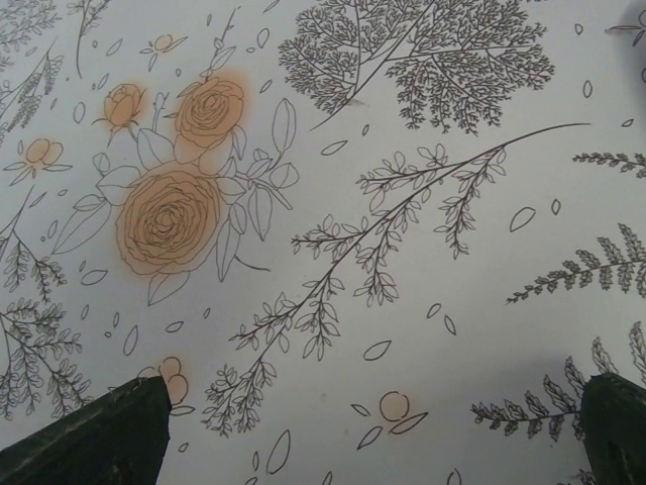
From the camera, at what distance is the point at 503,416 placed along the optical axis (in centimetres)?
9.8

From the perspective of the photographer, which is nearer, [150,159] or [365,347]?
[365,347]

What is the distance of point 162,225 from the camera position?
14.7 centimetres

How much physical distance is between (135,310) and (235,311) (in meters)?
0.034

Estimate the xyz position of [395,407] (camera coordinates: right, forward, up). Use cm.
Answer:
(1.8, 10.7, -4.1)

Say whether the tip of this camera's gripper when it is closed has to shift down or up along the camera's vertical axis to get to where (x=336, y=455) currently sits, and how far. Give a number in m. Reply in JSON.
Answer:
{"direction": "down", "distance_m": 0.018}

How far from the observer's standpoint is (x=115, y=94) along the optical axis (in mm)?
175

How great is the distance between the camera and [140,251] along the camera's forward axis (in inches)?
5.78

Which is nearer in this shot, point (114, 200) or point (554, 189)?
point (554, 189)

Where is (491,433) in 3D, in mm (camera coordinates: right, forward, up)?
(39, 98, -44)

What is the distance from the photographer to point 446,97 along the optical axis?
12.9cm

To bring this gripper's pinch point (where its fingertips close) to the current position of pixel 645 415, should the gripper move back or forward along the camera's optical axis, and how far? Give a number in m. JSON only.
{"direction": "back", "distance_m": 0.028}

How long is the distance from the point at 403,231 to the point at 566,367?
53mm

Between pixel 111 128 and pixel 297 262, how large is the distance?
9.5 cm

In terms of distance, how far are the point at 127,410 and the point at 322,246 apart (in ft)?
0.207

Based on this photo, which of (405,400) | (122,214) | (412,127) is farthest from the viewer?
(122,214)

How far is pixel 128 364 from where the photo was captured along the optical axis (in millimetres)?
135

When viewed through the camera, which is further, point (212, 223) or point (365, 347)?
point (212, 223)

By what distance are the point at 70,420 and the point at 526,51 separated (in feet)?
0.470

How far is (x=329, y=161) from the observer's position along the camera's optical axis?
135mm

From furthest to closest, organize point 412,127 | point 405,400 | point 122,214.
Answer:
1. point 122,214
2. point 412,127
3. point 405,400

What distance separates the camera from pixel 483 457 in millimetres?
97

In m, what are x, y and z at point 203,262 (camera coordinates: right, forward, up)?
(-0.036, 0.138, -0.006)

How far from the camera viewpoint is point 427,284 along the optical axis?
0.113 m

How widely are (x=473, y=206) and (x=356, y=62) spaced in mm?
64

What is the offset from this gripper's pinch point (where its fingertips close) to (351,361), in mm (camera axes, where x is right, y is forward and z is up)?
(-3, 19, 3)

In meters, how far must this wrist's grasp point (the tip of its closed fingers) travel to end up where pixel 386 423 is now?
0.016
